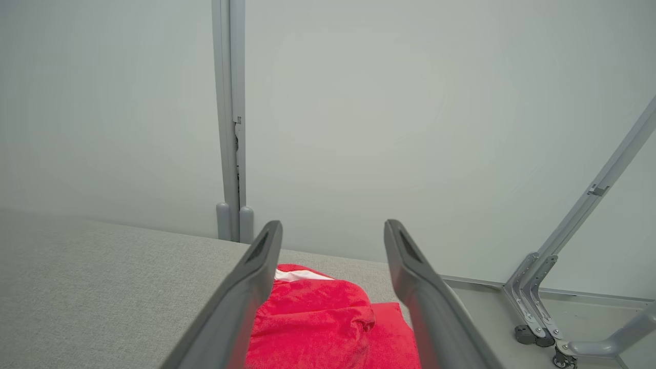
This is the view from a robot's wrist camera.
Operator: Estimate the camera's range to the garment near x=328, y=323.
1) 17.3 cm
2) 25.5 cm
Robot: 2) 25.5 cm
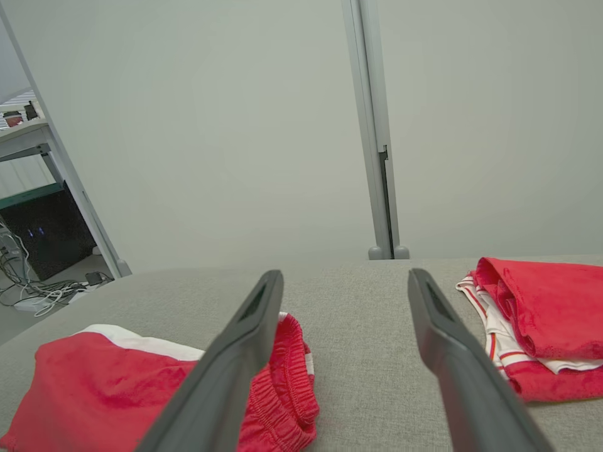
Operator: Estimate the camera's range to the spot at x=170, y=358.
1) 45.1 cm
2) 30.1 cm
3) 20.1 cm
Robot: 2) 30.1 cm
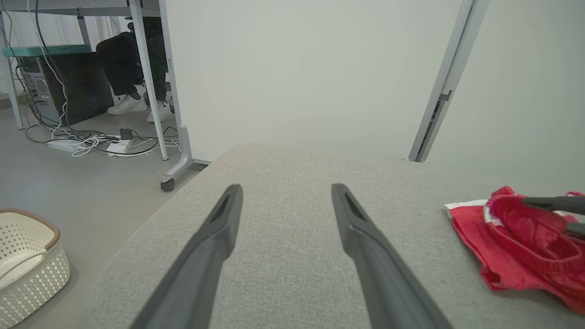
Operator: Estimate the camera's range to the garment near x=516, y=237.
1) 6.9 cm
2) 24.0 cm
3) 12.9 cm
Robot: 2) 24.0 cm
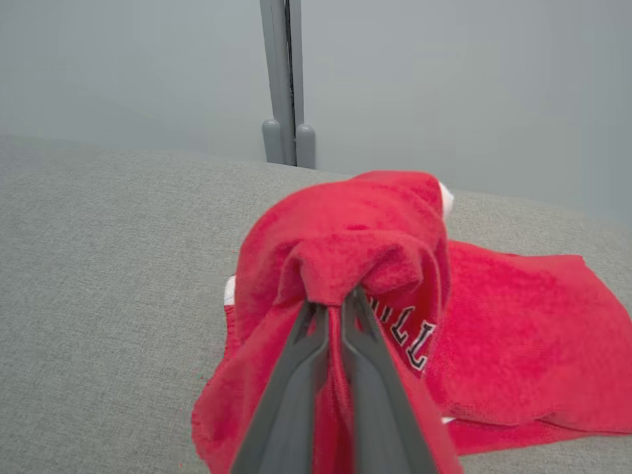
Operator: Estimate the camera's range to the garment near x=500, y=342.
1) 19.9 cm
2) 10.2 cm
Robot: 1) 19.9 cm
